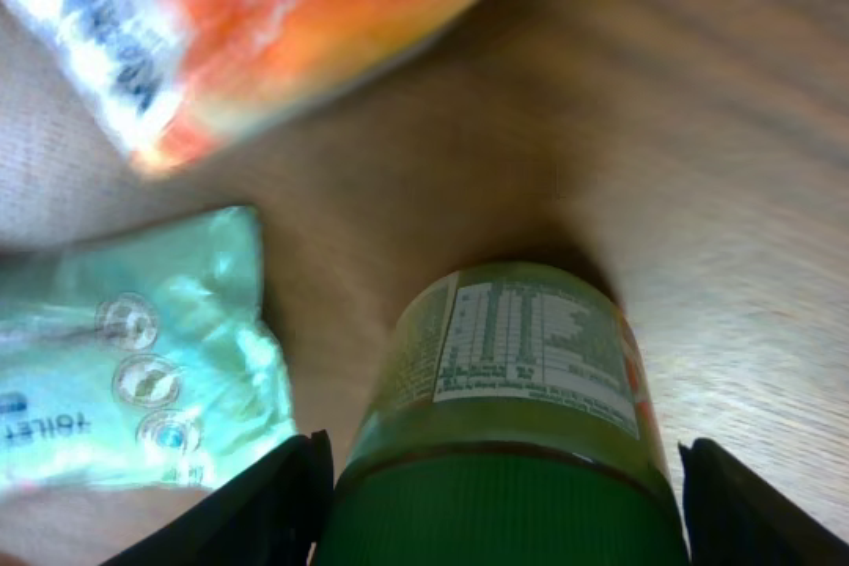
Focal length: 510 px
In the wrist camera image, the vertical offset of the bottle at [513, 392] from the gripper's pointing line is 0.02 meters up.
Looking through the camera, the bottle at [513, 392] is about 0.08 meters away.
